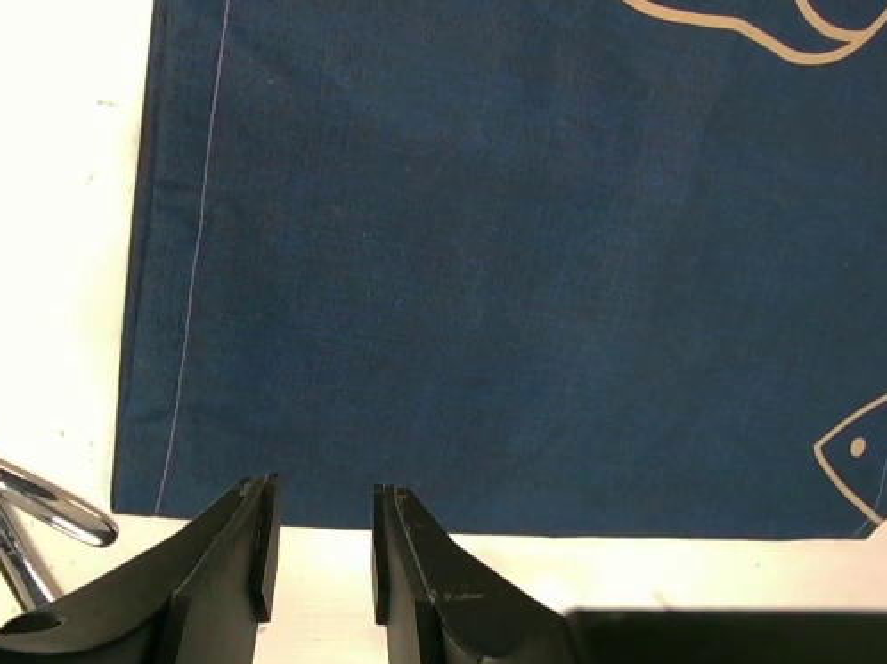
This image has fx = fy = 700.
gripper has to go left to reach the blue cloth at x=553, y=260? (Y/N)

N.

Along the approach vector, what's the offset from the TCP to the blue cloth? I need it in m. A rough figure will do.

0.17

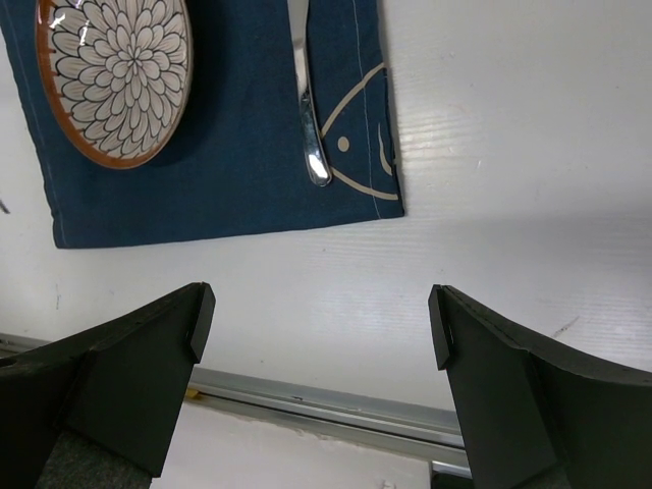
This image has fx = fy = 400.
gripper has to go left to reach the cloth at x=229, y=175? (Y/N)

Y.

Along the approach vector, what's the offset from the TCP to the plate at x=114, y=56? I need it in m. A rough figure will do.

0.31

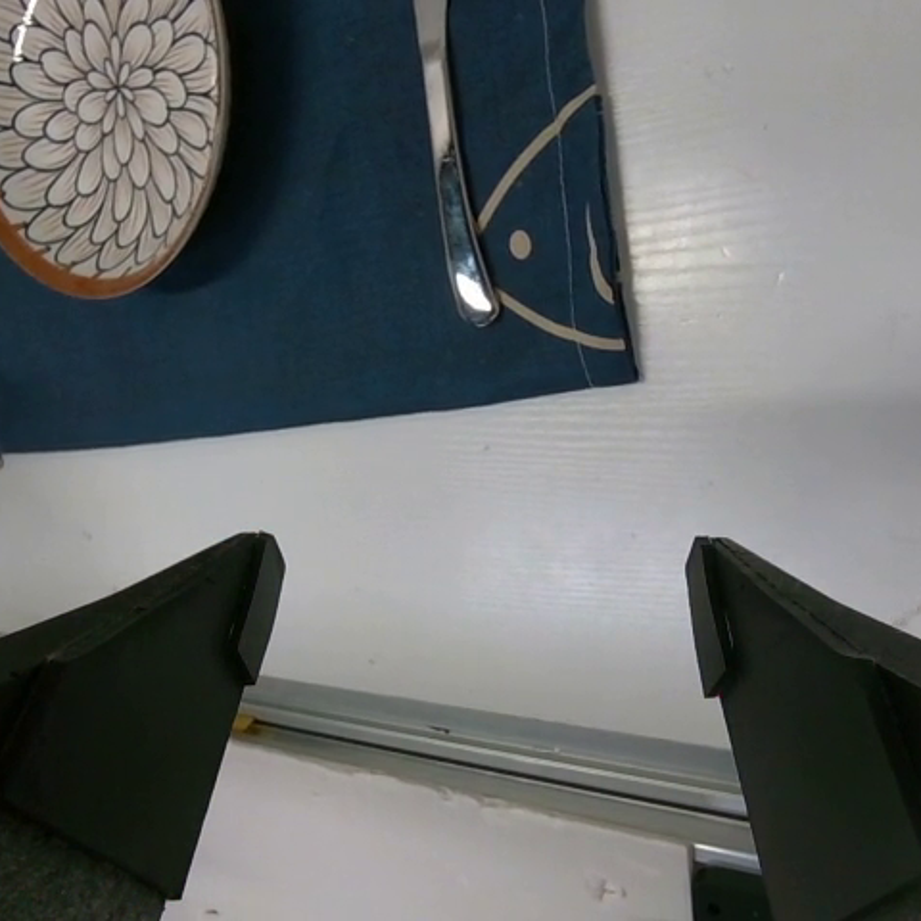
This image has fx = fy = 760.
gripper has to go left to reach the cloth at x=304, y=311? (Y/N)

Y.

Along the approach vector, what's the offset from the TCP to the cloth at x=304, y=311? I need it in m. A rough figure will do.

0.20

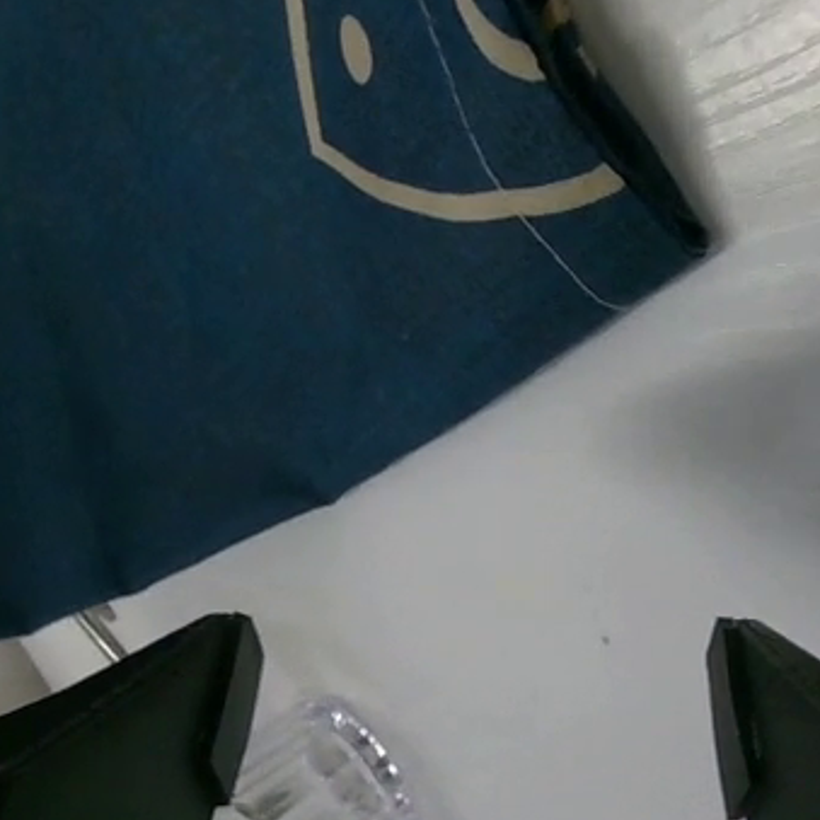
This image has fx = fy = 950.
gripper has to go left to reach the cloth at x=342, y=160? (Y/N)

Y.

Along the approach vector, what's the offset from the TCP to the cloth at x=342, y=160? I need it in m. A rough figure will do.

0.09

